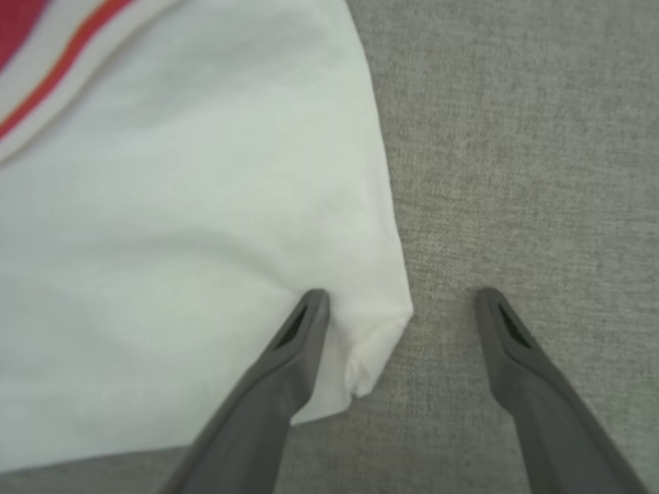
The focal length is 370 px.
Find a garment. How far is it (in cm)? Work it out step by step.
Pixel: (114, 263)
Opposite edges: (108, 61), (166, 446)
Size in the image = sqrt((166 - 108)^2 + (446 - 61)^2) = 389 px
Actual size ≈ 9.6 cm
Depth = focal length * actual size / size in the image = 370 * 9.6 / 389 = 9.1 cm
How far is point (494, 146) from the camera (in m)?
0.10
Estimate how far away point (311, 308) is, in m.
0.09
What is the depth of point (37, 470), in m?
0.09
